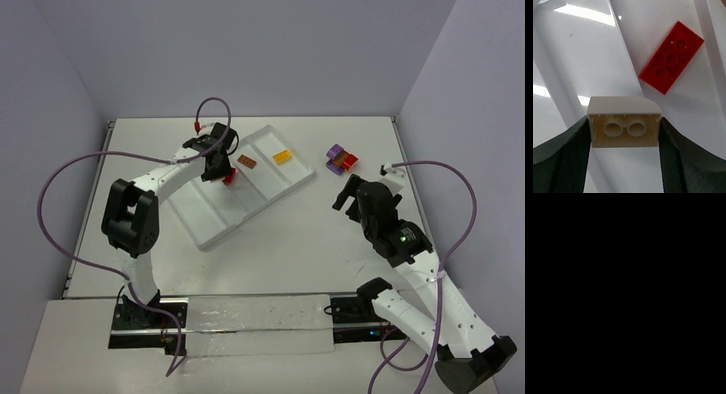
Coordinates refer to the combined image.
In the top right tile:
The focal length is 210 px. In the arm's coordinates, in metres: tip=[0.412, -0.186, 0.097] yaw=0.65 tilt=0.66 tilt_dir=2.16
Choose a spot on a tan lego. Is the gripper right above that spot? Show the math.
Tan lego: at (624, 122)
Going straight down, the gripper lands at: (625, 120)
Error right in the picture ~ -0.001 m
Error up in the picture ~ 0.003 m
Picture right, in the arm's axes = (cos(yaw), sin(yaw)) = (cos(0.65), sin(0.65)) = (0.796, 0.605)
Picture up, in the arm's axes = (-sin(yaw), cos(yaw)) = (-0.605, 0.796)
Move = error right * picture right + error up * picture up = -0.001 * (0.796, 0.605) + 0.003 * (-0.605, 0.796) = (-0.003, 0.002) m
Target = tip + move = (0.412, -0.186) + (-0.003, 0.002) = (0.409, -0.184) m
Length of the move = sqrt((-0.003)**2 + 0.002**2) = 0.004 m
Lined up (within 0.02 m)? 0.004 < 0.02, so yes
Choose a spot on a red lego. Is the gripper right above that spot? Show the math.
Red lego: at (671, 57)
Going straight down, the gripper lands at: (625, 120)
Error right in the picture ~ 0.044 m
Error up in the picture ~ 0.041 m
Picture right, in the arm's axes = (cos(yaw), sin(yaw)) = (cos(0.65), sin(0.65)) = (0.796, 0.605)
Picture up, in the arm's axes = (-sin(yaw), cos(yaw)) = (-0.605, 0.796)
Move = error right * picture right + error up * picture up = 0.044 * (0.796, 0.605) + 0.041 * (-0.605, 0.796) = (0.010, 0.059) m
Target = tip + move = (0.412, -0.186) + (0.010, 0.059) = (0.422, -0.127) m
Length of the move = sqrt(0.010**2 + 0.059**2) = 0.060 m
Lined up (within 0.02 m)? 0.060 >= 0.02, so no
